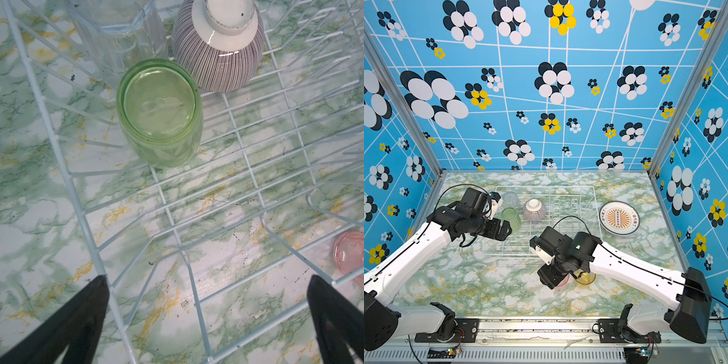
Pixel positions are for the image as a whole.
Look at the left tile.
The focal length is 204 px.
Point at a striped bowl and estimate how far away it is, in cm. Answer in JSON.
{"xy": [217, 47], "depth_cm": 20.5}
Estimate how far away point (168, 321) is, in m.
0.25
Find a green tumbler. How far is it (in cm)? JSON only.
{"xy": [160, 113], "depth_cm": 15.0}
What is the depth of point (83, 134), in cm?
24.6
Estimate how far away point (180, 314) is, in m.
0.26
